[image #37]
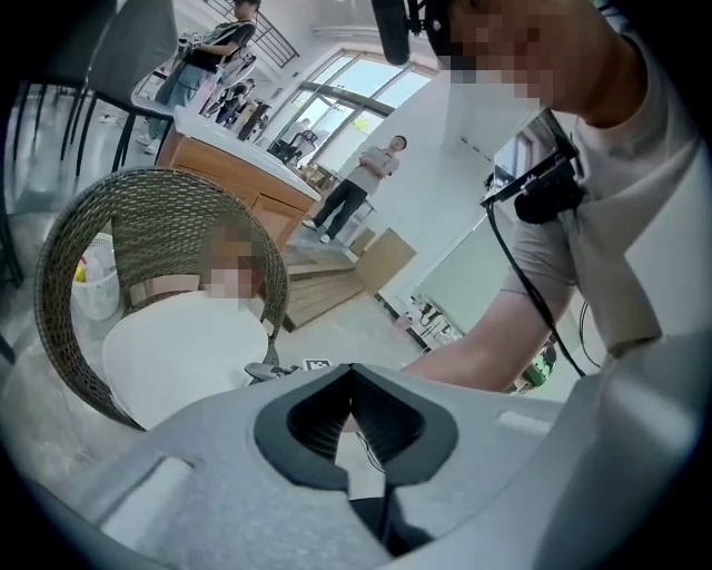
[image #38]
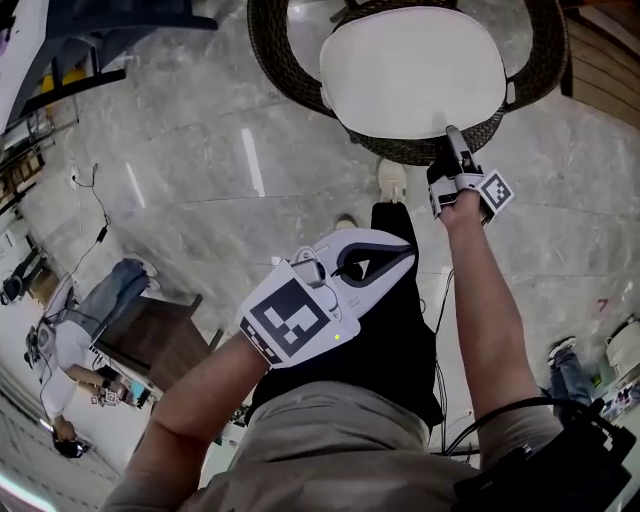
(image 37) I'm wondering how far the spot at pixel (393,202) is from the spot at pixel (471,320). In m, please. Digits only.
2.5

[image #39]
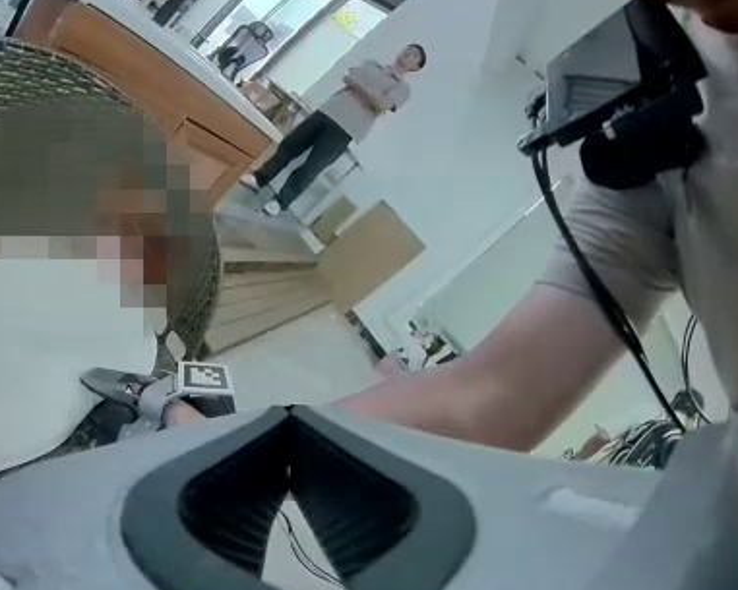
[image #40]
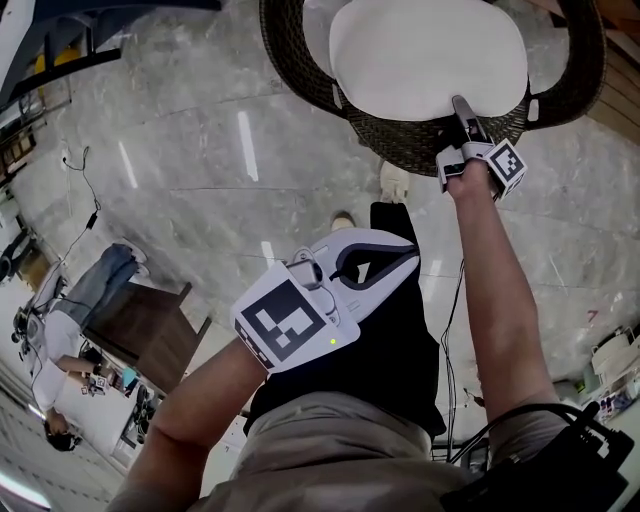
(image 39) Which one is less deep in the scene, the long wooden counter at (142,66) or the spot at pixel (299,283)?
long wooden counter at (142,66)

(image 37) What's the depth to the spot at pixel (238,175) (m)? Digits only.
0.4

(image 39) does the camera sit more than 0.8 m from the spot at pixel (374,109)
yes

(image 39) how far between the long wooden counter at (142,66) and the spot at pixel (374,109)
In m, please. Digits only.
1.8

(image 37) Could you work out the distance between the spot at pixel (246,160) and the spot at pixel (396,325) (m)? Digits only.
2.5

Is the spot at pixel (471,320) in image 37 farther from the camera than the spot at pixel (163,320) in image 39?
yes

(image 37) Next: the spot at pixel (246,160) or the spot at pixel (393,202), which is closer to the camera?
spot at pixel (246,160)

